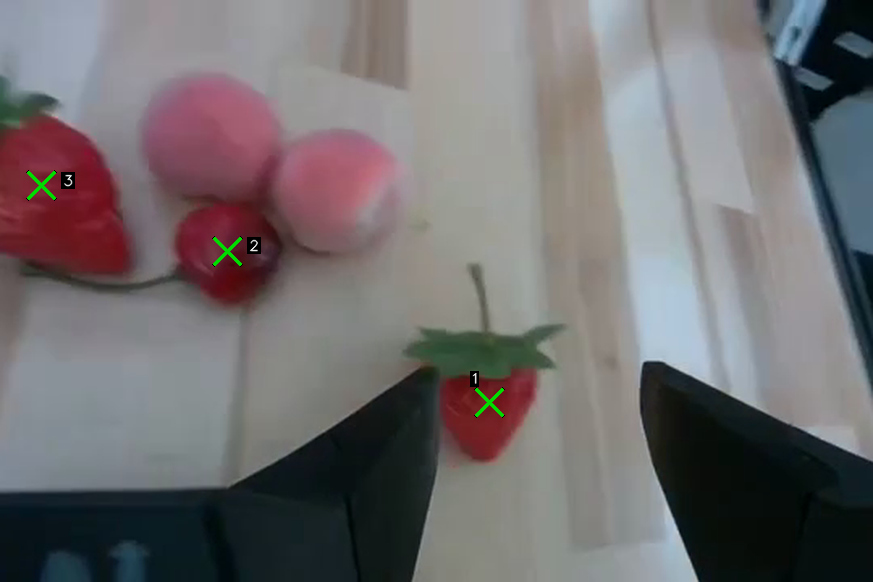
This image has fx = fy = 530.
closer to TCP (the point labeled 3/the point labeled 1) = The point labeled 1
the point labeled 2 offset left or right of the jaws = Left by 7cm
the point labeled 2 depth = 12cm
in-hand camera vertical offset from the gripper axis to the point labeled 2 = Up by 2cm
